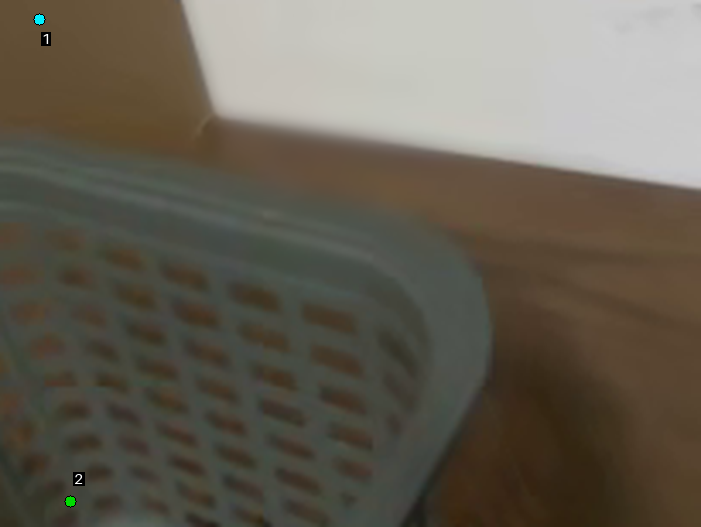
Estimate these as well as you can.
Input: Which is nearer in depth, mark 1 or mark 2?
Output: mark 2
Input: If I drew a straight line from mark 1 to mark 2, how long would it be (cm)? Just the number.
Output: 32.8
